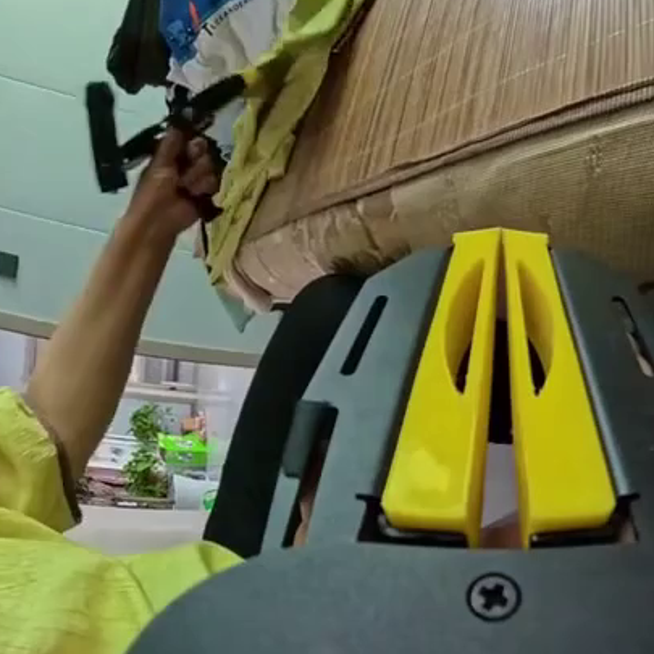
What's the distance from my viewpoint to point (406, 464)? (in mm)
The depth is 71 mm.
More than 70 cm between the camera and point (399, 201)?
no
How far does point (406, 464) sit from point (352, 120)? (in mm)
About 517 mm, straight-line.
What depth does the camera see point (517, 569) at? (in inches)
It's roughly 1.9 in from the lens.
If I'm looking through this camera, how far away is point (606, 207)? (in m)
Roughly 0.193 m.
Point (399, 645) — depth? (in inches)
That's 1.9 in.
